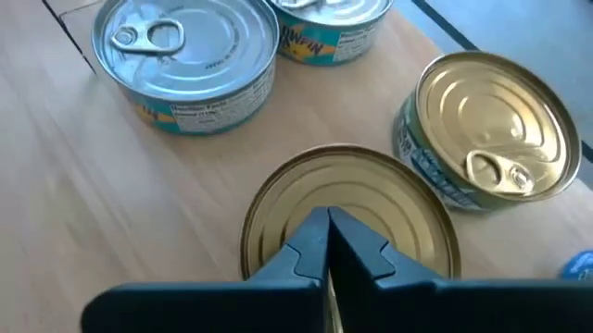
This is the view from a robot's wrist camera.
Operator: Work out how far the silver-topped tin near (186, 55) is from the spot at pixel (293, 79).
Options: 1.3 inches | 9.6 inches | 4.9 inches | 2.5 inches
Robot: 2.5 inches
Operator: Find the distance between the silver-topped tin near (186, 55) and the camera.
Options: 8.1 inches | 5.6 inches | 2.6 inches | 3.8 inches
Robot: 5.6 inches
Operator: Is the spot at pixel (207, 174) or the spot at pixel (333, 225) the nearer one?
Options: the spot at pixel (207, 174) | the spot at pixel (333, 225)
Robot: the spot at pixel (333, 225)
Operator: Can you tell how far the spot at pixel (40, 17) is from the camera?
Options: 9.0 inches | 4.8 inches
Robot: 9.0 inches
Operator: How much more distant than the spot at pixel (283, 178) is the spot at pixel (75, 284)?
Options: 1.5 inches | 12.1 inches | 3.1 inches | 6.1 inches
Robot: 1.5 inches
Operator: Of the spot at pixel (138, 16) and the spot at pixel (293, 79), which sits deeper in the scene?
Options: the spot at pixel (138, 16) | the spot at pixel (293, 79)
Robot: the spot at pixel (293, 79)
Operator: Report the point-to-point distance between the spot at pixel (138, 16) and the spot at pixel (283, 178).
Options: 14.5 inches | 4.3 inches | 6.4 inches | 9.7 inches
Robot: 4.3 inches
